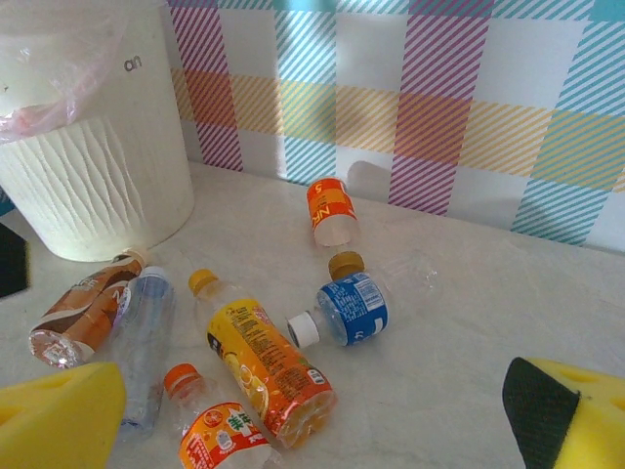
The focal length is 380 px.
pixel (178, 66) depth value ... 612 mm
pixel (222, 191) depth estimate ... 630 mm
Distance (pixel (404, 254), pixel (315, 353)) ... 184 mm
distance camera to pixel (125, 98) ... 402 mm
depth margin pixel (404, 254) over pixel (315, 353) ... 106 mm
pixel (498, 420) camera depth ... 327 mm
